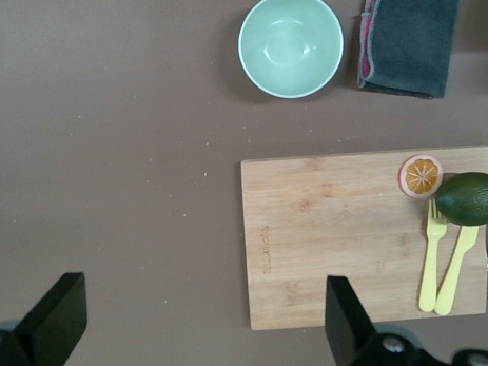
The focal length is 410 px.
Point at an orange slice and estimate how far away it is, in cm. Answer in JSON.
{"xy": [420, 176], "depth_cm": 53.0}
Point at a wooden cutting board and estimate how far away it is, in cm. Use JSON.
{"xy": [333, 214], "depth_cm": 53.9}
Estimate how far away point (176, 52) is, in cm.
51.8
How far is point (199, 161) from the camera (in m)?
0.54
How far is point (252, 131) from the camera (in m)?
0.53
